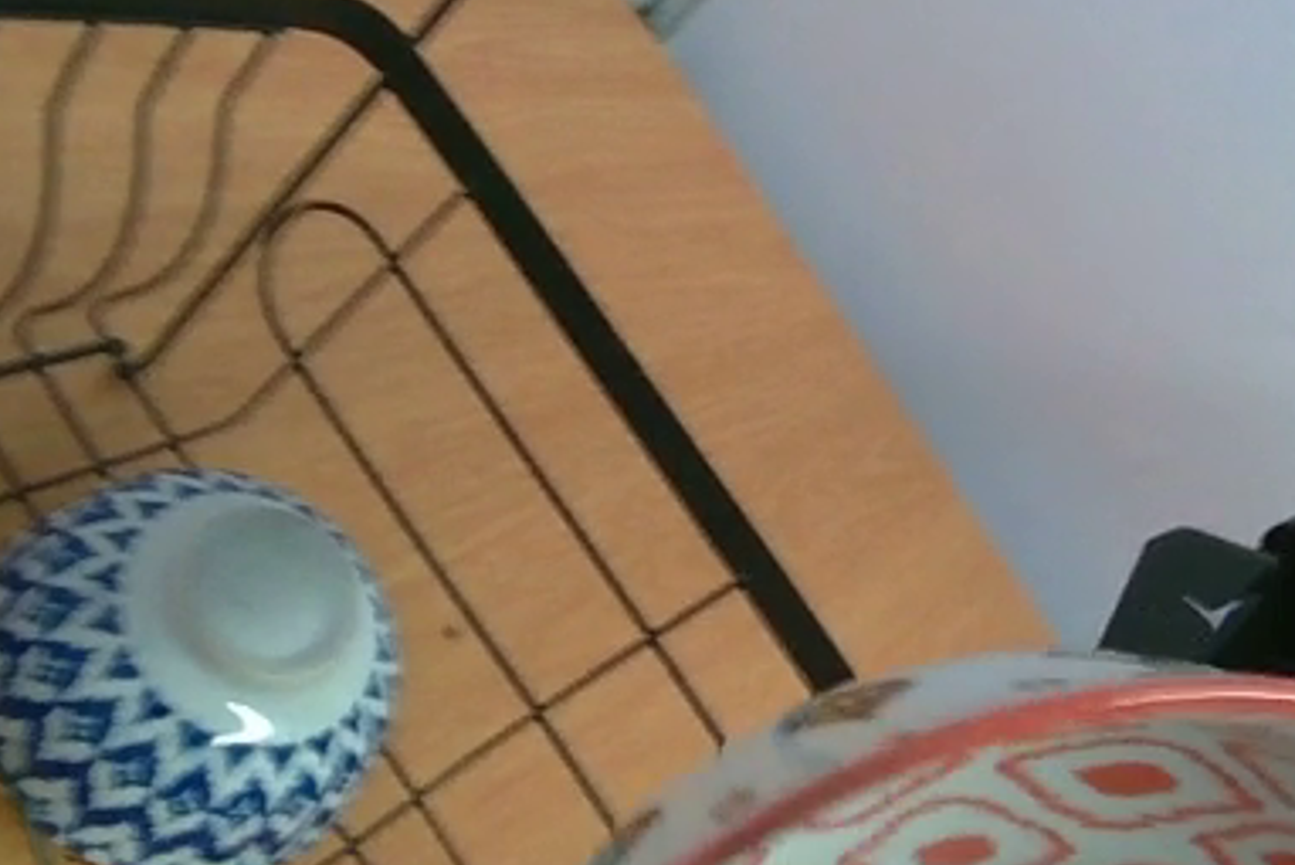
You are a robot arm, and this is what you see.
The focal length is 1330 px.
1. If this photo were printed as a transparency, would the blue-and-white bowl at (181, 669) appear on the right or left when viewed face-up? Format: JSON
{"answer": "left"}
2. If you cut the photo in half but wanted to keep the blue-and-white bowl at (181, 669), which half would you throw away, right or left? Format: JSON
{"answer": "right"}
